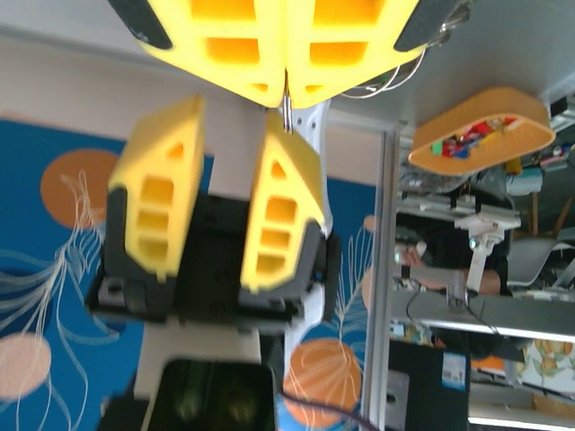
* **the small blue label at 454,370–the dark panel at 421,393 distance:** 0.092 meters
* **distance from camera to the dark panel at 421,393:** 0.765 meters
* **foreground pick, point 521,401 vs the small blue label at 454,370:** the small blue label at 454,370
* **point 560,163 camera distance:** 2.406 meters
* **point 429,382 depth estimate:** 0.761 meters
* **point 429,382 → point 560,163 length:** 2.381 meters
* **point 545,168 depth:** 2.524 meters
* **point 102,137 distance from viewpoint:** 0.696 meters
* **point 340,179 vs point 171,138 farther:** point 340,179
